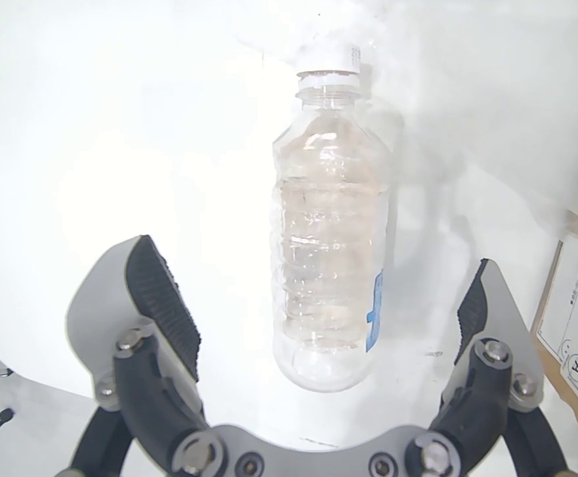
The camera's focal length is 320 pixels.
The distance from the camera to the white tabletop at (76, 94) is 215 mm.
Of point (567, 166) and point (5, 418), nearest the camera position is point (567, 166).
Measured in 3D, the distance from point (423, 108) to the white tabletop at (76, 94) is 221 mm.
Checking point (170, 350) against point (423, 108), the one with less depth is point (170, 350).
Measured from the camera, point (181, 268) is 248 mm away.
